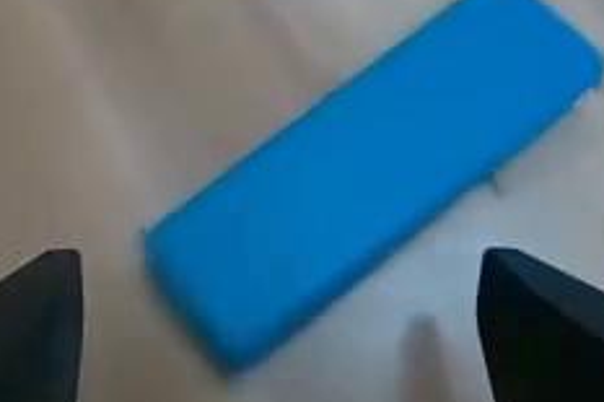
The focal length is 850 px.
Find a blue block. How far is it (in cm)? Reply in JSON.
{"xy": [377, 167], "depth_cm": 12.8}
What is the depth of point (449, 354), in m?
0.132
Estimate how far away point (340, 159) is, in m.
0.128
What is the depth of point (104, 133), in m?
0.149
